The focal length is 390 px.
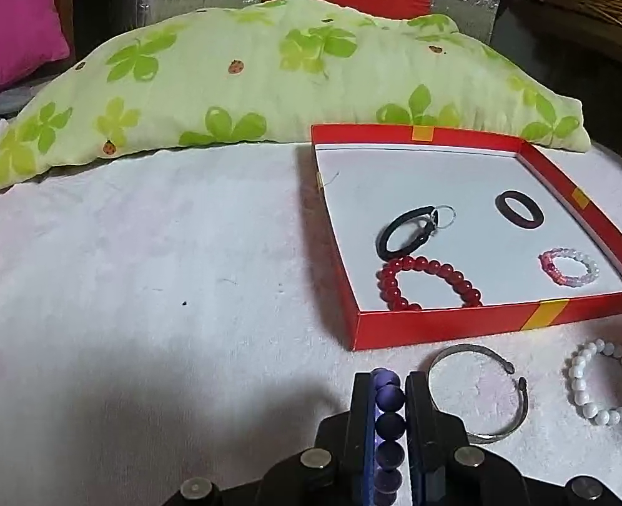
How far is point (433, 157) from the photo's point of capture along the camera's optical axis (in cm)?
39.9

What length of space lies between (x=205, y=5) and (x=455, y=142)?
80.4 centimetres

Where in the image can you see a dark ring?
[519, 210]

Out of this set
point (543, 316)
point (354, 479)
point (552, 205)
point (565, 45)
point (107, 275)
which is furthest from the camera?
point (565, 45)

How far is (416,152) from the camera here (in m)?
0.402

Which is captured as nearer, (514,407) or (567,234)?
(514,407)

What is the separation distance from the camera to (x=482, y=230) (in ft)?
0.976

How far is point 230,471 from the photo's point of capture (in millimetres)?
163

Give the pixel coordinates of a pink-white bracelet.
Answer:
(568, 266)

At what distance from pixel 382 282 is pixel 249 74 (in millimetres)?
305

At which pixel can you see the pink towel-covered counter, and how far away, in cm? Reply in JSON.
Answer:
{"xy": [133, 293], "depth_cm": 25.1}

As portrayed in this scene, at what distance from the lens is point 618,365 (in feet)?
0.631

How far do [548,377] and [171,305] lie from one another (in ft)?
0.811

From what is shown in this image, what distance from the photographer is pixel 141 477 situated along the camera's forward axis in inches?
6.15

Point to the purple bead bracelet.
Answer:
(389, 421)

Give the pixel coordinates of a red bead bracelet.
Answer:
(428, 283)

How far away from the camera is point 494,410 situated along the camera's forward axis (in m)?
0.179

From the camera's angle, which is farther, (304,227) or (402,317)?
(304,227)

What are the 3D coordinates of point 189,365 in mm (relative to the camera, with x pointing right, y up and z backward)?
(-73, -63, -209)

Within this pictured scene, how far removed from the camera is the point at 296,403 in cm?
19.1

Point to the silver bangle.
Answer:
(476, 393)

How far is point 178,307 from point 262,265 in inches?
2.65

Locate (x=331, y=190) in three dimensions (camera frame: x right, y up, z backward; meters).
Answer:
(0.017, 0.056, -0.338)
